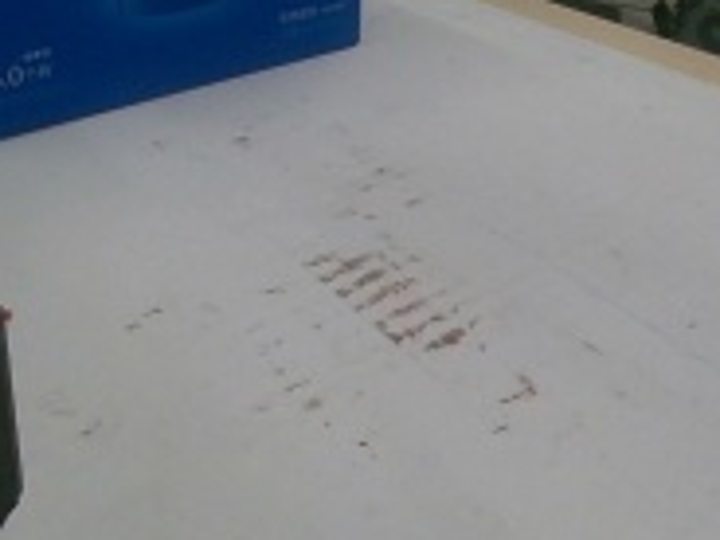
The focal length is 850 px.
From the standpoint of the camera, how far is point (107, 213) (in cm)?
37.7

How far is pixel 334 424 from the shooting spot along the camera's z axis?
269 mm

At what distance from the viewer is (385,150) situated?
16.69 inches

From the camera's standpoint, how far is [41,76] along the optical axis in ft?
1.432

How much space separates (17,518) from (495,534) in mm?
136

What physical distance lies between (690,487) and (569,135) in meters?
0.230

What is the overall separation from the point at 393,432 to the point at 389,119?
9.08 inches

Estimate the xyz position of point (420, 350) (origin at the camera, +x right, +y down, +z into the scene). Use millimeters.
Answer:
(21, 28, 299)

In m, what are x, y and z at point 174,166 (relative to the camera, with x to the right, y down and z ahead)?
(-0.091, -0.051, 0.414)

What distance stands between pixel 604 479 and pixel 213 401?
124mm

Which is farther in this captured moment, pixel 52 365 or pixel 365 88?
pixel 365 88

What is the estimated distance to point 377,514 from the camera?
0.782 feet

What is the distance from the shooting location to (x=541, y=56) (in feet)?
1.719

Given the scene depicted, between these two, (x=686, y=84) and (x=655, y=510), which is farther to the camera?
(x=686, y=84)

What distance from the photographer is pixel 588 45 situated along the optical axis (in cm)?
53.8

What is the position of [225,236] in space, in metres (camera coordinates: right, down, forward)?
(-0.058, -0.014, 0.361)

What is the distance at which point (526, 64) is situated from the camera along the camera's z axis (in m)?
0.516

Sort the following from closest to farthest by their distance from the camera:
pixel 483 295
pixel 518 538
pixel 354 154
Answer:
pixel 518 538, pixel 483 295, pixel 354 154

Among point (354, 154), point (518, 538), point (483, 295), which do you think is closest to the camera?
point (518, 538)

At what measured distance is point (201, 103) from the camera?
47.6 cm

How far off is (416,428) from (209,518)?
70 mm

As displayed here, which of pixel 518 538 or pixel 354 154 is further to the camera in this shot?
pixel 354 154

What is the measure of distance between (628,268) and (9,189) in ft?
0.917
